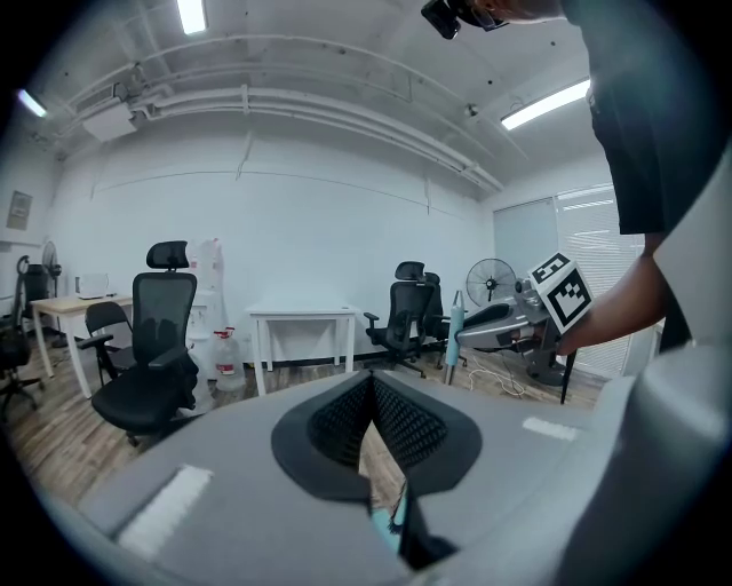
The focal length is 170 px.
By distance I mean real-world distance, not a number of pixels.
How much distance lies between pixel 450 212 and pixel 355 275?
1.89m

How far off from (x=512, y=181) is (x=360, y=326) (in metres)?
3.38

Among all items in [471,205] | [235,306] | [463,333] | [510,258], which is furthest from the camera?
[471,205]

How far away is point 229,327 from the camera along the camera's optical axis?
1.34m

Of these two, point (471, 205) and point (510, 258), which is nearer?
point (510, 258)

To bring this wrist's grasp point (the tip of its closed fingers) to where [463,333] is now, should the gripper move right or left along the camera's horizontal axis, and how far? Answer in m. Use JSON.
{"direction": "right", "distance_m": 0.127}

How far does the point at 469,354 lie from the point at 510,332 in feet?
8.42

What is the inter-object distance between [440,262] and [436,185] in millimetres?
1227

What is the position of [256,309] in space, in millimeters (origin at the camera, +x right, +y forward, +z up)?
(-848, 1176, -145)

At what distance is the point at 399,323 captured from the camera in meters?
1.59

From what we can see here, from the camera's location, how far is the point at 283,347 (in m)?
1.70

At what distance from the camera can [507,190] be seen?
2.22 m

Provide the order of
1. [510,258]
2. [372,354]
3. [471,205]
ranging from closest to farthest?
[372,354], [510,258], [471,205]

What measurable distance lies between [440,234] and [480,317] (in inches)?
98.72

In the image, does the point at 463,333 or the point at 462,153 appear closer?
the point at 463,333

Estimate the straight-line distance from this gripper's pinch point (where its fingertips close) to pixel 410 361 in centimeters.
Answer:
218.2

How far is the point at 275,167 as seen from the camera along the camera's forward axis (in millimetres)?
1524

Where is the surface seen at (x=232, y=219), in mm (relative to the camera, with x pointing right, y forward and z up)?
(-1380, 1419, 729)

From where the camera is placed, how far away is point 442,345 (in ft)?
7.15

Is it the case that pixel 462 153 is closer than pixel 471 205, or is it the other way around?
pixel 462 153

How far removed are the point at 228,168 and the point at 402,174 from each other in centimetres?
216.2

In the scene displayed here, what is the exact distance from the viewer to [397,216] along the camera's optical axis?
2.12 meters

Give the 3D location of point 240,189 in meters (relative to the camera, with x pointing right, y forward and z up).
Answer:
(-1.338, 1.413, 1.064)

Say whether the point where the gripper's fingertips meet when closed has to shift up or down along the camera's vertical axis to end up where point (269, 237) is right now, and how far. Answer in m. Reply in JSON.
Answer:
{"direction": "up", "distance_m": 0.598}

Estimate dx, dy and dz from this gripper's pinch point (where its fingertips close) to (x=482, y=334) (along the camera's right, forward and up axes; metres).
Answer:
(0.142, 0.091, -0.005)

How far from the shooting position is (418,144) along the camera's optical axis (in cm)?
167.8

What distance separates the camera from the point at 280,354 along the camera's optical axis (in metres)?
1.70
